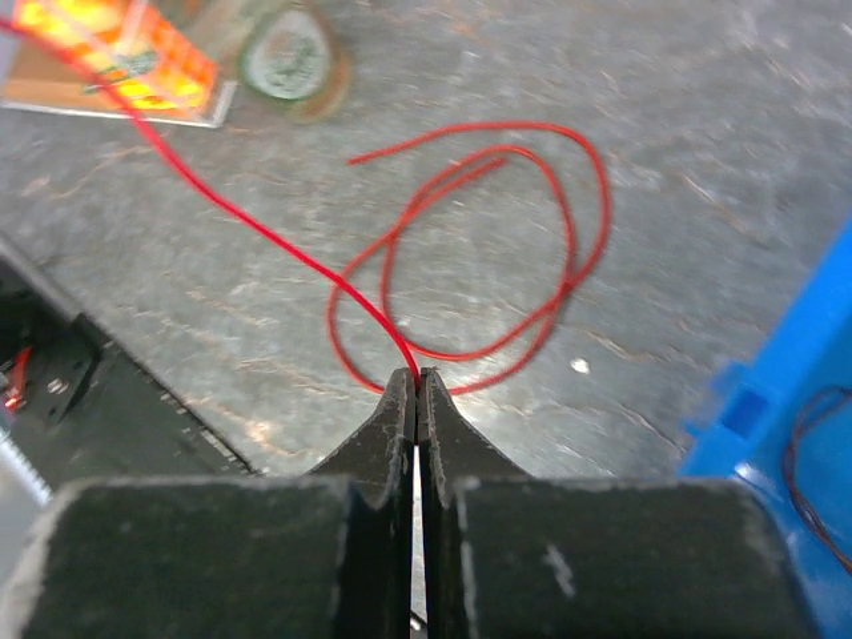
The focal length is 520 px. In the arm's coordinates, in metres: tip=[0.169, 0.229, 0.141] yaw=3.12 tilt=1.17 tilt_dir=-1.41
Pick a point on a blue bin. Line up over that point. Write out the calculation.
Blue bin: at (759, 398)
Where the gripper would land: (517, 413)
Gap right in the image ≈ 0.087 m
Gap up in the image ≈ -0.008 m (measured in the arm's xy plane; from this camera angle, the point appears above the landing spot)
Image right, in the arm's axes = (cos(yaw), sin(yaw)) = (cos(3.12), sin(3.12)) = (-1.000, 0.022)
Image up, in the arm's axes = (-sin(yaw), cos(yaw)) = (-0.022, -1.000)
Move = gap right × image right + gap up × image up = 0.087 × (-1.000, 0.022) + (-0.008) × (-0.022, -1.000) = (-0.087, 0.010) m
Goal = tip + move = (0.169, 0.229) + (-0.087, 0.010) = (0.082, 0.239) m
Distance to move = √((-0.087)² + 0.010²) = 0.088 m
Lined up before the move (within 0.02 m)? 0.088 ≥ 0.02, so no
